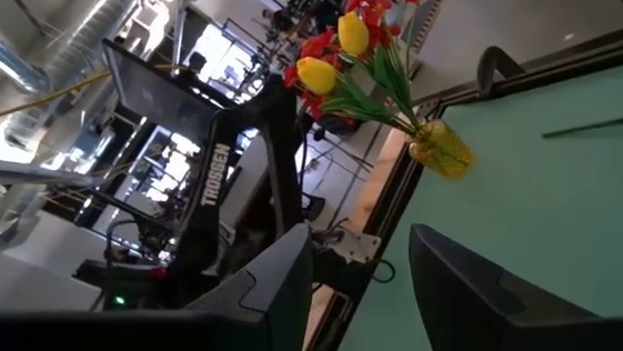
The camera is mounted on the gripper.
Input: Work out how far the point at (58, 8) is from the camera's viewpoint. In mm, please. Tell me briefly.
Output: The z-distance from the camera to the point at (58, 8) is 3898 mm.
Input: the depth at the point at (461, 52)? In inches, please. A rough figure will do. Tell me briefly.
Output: The point at (461, 52) is at a depth of 101 in.
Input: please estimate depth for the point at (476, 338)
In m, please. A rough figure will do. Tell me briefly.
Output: From the lens, the point at (476, 338) is about 0.07 m away.
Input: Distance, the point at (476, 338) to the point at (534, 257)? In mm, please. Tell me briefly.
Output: A string stretched from the point at (476, 338) to the point at (534, 257) would measure 382 mm.
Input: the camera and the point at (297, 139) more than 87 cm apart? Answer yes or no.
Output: no
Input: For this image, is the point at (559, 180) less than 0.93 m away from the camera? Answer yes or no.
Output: yes
